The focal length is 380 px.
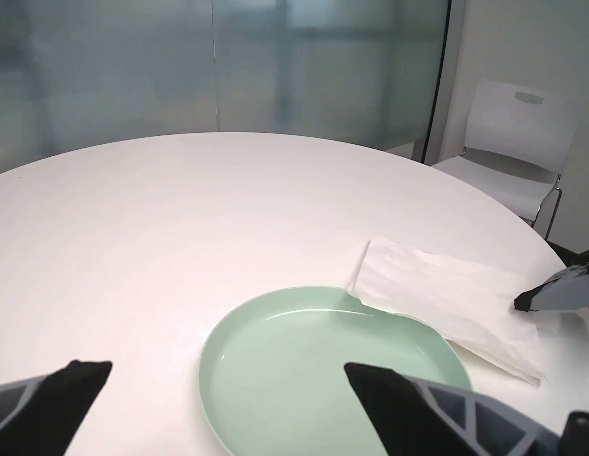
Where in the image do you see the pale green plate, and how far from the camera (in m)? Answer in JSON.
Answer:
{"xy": [310, 398], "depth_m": 0.250}

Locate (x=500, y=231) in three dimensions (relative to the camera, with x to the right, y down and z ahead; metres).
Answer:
(0.272, 0.002, 0.507)

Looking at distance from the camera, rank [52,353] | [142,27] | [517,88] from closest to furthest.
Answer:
[52,353], [142,27], [517,88]

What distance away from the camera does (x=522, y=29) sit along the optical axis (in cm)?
179.3

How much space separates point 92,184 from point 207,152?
0.791 feet

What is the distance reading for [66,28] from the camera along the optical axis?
0.737 meters

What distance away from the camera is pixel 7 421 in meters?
0.058

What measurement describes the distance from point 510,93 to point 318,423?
6.623 feet

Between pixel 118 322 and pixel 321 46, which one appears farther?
pixel 321 46

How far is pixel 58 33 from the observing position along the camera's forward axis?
73.1cm

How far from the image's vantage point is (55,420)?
0.072 metres

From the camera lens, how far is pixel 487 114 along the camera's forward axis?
1881 millimetres

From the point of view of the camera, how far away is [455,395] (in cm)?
8.3

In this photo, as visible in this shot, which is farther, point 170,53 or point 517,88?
point 517,88

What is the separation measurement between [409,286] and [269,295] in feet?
0.501

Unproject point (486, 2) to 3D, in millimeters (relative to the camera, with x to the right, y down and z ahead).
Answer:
(976, -1128, 1850)

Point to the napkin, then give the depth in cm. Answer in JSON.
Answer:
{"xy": [444, 292], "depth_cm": 37.8}

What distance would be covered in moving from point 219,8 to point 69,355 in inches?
38.50

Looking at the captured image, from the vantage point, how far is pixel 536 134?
1779 millimetres
